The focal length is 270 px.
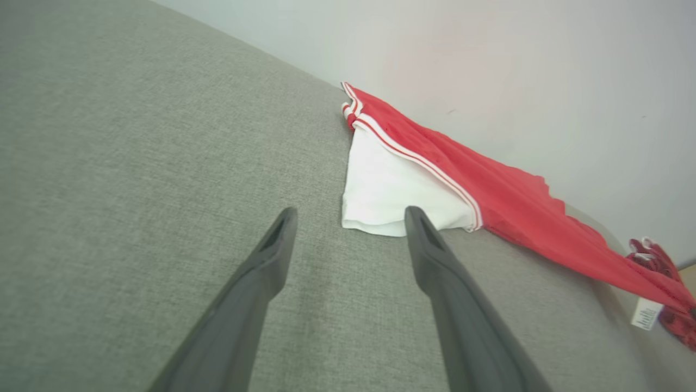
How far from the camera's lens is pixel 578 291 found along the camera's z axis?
11.58 inches

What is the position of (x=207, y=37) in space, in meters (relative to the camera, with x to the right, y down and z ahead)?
(-0.157, -0.190, 0.283)

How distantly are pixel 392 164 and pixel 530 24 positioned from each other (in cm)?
42.0

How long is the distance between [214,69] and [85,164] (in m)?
0.154

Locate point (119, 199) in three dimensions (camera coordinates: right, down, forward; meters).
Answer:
(-0.122, -0.005, 0.135)

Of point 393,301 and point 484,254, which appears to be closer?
point 393,301

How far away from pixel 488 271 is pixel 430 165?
11.1cm

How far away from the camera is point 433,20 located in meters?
0.430

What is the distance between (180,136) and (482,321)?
20.1cm

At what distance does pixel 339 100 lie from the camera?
326 millimetres

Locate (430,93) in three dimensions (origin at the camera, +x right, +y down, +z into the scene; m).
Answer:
(0.162, -0.228, 0.515)

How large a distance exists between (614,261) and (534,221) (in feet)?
0.339

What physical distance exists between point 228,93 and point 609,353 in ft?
1.474

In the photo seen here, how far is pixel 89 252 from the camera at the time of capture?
0.385 ft

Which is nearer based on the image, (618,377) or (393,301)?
(393,301)

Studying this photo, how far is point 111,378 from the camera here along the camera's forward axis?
10.0 centimetres

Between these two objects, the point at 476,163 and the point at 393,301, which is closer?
the point at 393,301

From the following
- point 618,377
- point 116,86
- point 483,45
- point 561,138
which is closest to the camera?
point 116,86

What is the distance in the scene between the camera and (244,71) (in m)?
0.268

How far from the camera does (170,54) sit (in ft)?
0.770

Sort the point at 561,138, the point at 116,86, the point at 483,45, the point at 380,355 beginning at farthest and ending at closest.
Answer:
the point at 561,138
the point at 483,45
the point at 116,86
the point at 380,355

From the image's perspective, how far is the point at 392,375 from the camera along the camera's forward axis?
0.483 feet

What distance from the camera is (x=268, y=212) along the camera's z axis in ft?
0.558
